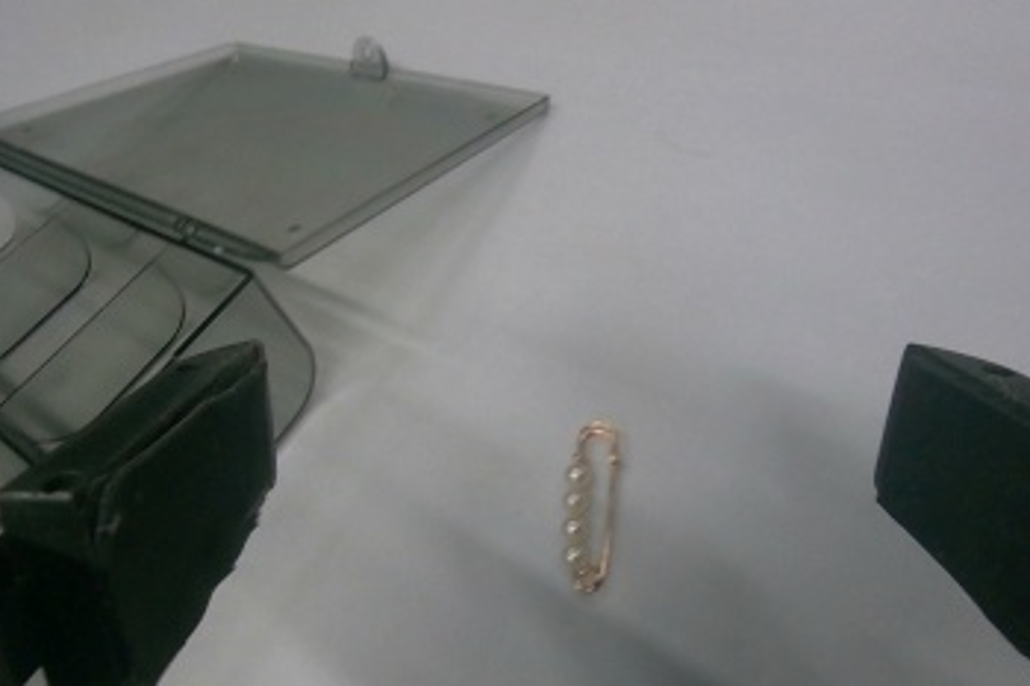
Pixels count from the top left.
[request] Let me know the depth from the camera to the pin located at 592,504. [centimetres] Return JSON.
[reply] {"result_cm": 14.3}
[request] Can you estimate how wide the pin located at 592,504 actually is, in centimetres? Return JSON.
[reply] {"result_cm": 1.2}
